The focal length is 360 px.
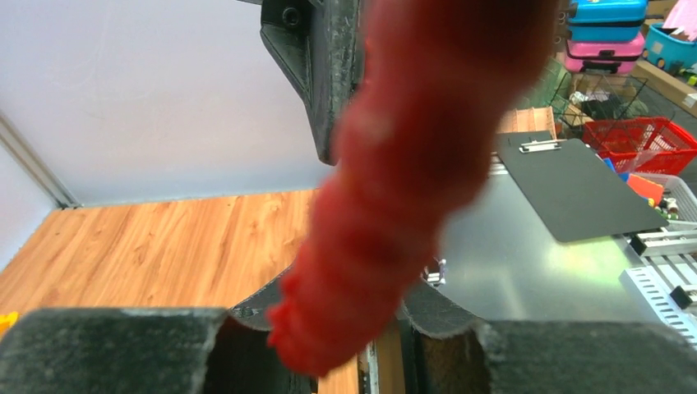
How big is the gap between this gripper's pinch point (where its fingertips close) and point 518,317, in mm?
520

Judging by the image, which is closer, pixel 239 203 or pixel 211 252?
pixel 211 252

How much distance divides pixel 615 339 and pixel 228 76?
0.762 meters

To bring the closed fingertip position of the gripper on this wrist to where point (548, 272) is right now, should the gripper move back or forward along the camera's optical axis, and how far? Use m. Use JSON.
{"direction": "forward", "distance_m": 0.470}

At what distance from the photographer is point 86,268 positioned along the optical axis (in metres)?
0.696

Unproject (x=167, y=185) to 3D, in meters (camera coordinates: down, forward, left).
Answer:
(-0.038, 0.870, 0.462)

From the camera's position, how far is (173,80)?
696 millimetres

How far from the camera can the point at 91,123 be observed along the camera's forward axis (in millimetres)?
750

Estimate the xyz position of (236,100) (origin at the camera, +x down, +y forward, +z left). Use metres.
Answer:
(-0.207, 0.731, 0.245)

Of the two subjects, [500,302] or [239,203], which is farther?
[239,203]

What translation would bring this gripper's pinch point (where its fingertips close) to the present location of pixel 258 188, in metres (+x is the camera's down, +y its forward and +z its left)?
(-0.048, 0.742, 0.240)

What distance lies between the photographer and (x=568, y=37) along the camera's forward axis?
227.8cm

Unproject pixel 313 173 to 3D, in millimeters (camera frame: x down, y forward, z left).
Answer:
(-66, 871, 101)

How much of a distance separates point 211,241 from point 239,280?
4.99 inches

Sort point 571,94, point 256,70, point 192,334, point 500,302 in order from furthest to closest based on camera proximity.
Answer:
point 571,94 → point 256,70 → point 500,302 → point 192,334

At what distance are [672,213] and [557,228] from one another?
4.915 ft

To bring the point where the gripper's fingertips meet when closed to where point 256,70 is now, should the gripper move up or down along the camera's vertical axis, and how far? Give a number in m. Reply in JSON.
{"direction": "up", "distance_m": 0.272}

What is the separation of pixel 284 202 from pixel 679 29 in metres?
3.621

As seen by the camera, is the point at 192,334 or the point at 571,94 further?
the point at 571,94

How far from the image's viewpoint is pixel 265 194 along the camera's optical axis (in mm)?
826

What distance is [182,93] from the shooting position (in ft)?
2.344

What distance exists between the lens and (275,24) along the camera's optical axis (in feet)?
0.418

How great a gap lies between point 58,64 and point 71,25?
0.298ft

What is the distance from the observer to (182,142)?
792mm

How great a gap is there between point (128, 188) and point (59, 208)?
0.171 metres

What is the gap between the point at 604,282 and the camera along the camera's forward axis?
0.598 m

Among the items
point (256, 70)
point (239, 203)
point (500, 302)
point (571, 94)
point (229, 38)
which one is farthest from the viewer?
point (571, 94)
